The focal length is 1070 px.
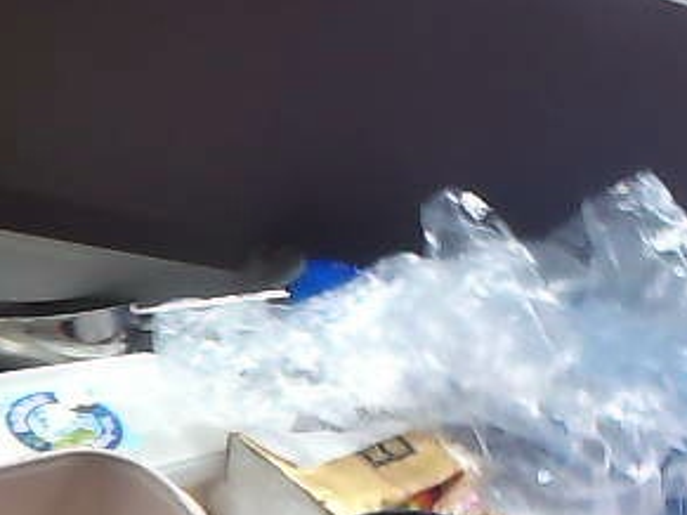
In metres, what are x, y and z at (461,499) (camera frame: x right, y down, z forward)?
(0.061, 0.125, 0.564)

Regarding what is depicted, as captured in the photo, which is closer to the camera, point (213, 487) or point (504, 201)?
point (213, 487)

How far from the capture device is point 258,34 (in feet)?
2.465

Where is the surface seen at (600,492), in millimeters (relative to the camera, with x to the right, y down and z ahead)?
(142, 129, 597)

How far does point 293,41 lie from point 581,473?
0.358 metres

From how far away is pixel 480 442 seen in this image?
62.2 centimetres

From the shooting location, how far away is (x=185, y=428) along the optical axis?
0.632m

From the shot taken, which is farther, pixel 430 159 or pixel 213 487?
pixel 430 159

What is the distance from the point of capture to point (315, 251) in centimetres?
84.1

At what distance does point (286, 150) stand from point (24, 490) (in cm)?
35.0

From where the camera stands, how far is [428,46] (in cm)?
78.6

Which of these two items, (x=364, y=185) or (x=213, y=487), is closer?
(x=213, y=487)

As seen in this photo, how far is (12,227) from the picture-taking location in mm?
772

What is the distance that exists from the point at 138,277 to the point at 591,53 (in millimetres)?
385

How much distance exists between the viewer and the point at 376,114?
31.54 inches

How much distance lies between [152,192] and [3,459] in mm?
274

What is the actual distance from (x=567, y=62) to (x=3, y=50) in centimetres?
41.4

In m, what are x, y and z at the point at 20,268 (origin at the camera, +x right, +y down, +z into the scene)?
(-0.226, 0.007, 0.759)

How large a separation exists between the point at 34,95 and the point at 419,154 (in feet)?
0.940

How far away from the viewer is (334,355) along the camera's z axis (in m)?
0.619

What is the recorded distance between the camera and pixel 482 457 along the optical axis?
2.016 feet
